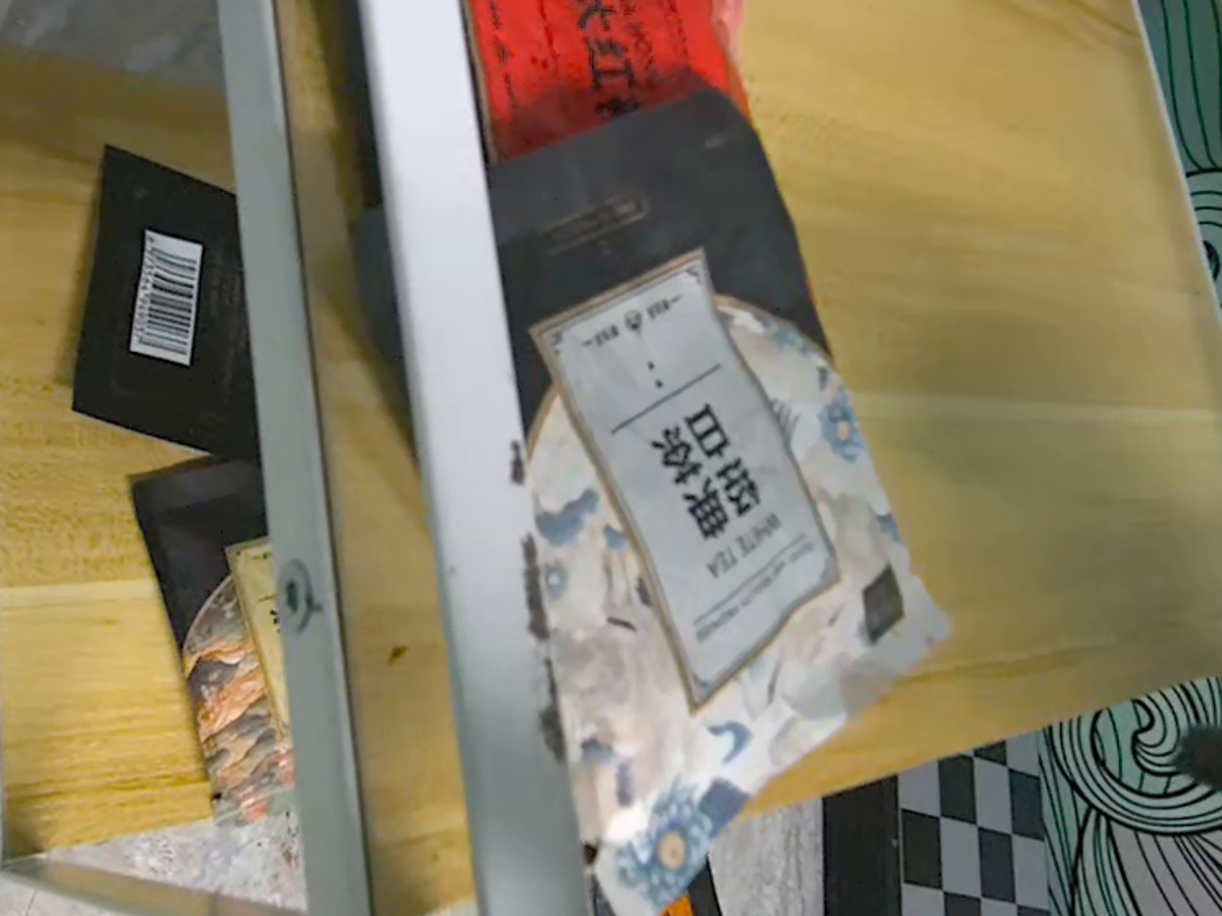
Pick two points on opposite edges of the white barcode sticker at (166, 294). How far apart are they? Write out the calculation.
Real span: about 3.3 cm
Opposite edges: (160, 358), (172, 238)
Span in the image = sqrt((172 - 160)^2 + (358 - 238)^2) = 121 px
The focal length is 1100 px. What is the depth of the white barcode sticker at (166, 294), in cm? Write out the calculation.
Distance = focal length * real span / span in the image = 1100 * 3.3 / 121 = 30.0 cm
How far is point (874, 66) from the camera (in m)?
0.22
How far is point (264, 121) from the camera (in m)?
0.14
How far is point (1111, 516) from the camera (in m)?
0.24
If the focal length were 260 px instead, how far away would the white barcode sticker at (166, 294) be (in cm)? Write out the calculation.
Distance = focal length * real span / span in the image = 260 * 3.3 / 121 = 7.1 cm
